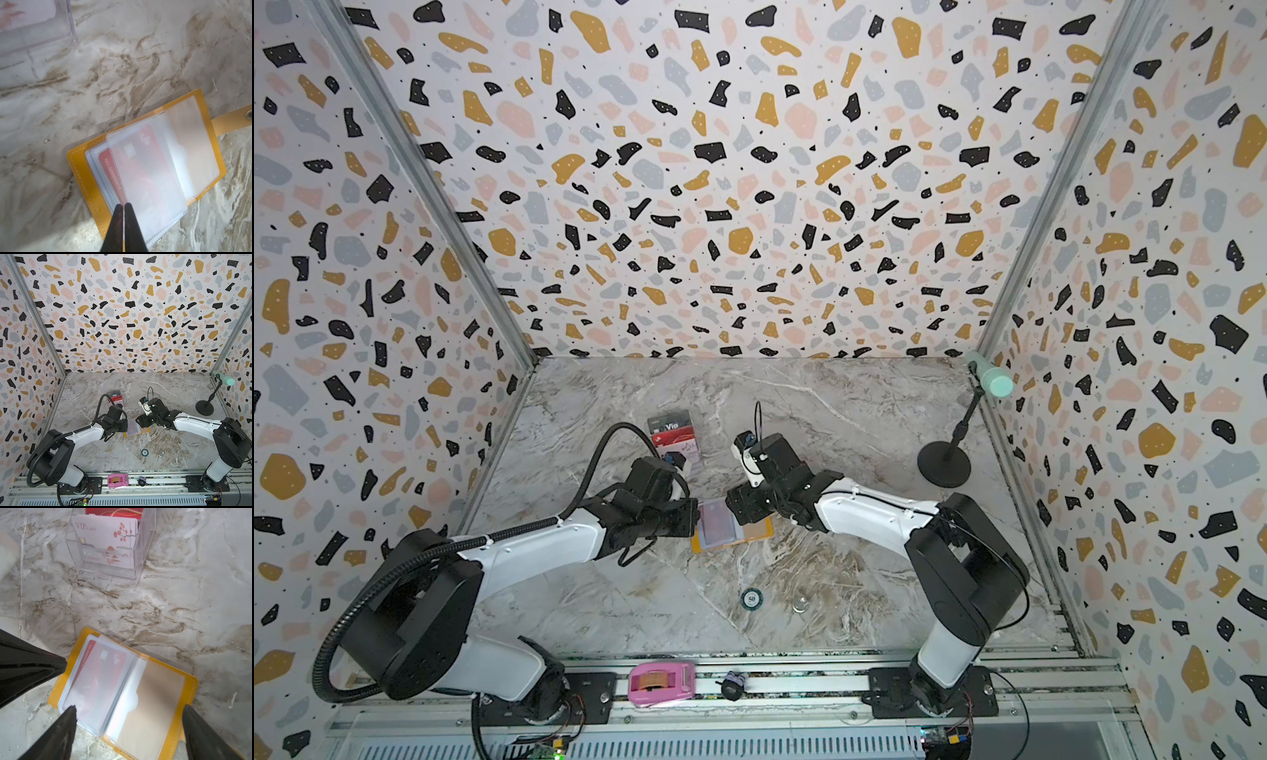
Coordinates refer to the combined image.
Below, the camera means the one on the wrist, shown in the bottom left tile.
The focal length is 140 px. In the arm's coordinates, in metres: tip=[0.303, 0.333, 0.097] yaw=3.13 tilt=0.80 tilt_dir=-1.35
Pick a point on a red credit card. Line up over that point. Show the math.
Red credit card: pixel (89, 656)
Going straight down, the gripper lands at: (142, 699)
Gap right in the picture ≈ -0.066 m
Gap up in the picture ≈ 0.046 m
Picture right, in the arm's axes = (cos(yaw), sin(yaw)) = (cos(3.13), sin(3.13)) = (-1.000, 0.012)
Picture up, in the arm's axes = (-sin(yaw), cos(yaw)) = (-0.012, -1.000)
Move = gap right × picture right + gap up × picture up = -0.066 × (-1.000, 0.012) + 0.046 × (-0.012, -1.000) = (0.065, -0.047) m
New position = tip + move = (0.303, 0.333) + (0.065, -0.047) = (0.368, 0.286) m
Distance to move = √(0.065² + (-0.047)²) = 0.080 m
Already lined up (within 0.02 m)? 0.080 ≥ 0.02, so no
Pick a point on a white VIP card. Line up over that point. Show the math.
White VIP card: pixel (105, 541)
Going straight down, the gripper lands at: (142, 699)
Gap right in the picture ≈ -0.039 m
Gap up in the picture ≈ 0.186 m
Picture right, in the arm's axes = (cos(yaw), sin(yaw)) = (cos(3.13), sin(3.13)) = (-1.000, 0.012)
Picture up, in the arm's axes = (-sin(yaw), cos(yaw)) = (-0.012, -1.000)
Move = gap right × picture right + gap up × picture up = -0.039 × (-1.000, 0.012) + 0.186 × (-0.012, -1.000) = (0.037, -0.186) m
New position = tip + move = (0.303, 0.333) + (0.037, -0.186) = (0.340, 0.147) m
Distance to move = √(0.037² + (-0.186)²) = 0.190 m
Already lined up (within 0.02 m)? 0.190 ≥ 0.02, so no
